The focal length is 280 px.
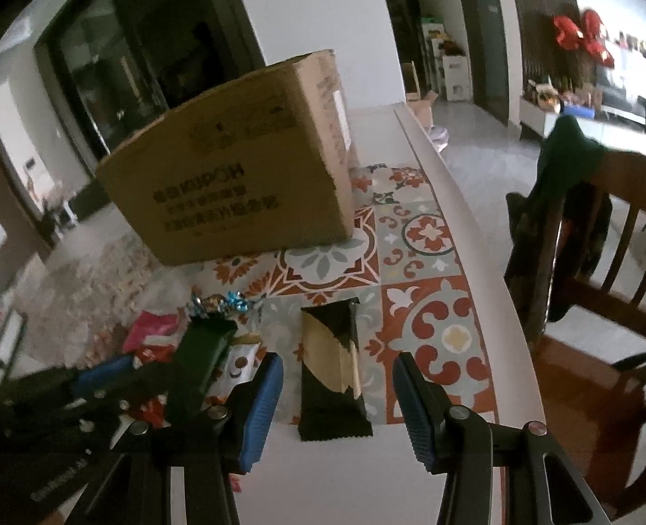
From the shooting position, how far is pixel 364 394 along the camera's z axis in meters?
0.15

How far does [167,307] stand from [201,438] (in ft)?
0.75

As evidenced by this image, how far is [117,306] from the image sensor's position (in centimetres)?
28.6

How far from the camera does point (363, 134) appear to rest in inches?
16.55

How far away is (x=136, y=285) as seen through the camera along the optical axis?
0.990 ft

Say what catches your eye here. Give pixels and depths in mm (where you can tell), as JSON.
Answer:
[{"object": "box", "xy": [238, 184], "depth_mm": 202}, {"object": "white table", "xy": [356, 492], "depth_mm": 107}, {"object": "wooden chair", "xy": [611, 301]}, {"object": "patterned mat", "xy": [428, 288], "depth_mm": 184}]

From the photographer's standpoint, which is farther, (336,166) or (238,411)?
(336,166)

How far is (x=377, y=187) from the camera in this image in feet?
0.95

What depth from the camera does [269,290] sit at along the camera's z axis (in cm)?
22.5

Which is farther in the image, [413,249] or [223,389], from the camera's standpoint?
[413,249]

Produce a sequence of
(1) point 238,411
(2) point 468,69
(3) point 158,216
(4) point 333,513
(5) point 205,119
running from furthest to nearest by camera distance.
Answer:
(2) point 468,69
(3) point 158,216
(5) point 205,119
(4) point 333,513
(1) point 238,411

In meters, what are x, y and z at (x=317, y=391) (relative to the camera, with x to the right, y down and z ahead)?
(-0.004, 0.071, 0.144)

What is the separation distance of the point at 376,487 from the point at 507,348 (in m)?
0.11

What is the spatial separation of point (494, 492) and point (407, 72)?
190.0 centimetres

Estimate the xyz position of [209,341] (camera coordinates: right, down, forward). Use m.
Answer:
(-0.086, 0.058, 0.191)

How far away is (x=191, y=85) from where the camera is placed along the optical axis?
5.671 ft

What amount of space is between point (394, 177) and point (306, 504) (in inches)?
12.04

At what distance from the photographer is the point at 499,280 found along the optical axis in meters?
0.17
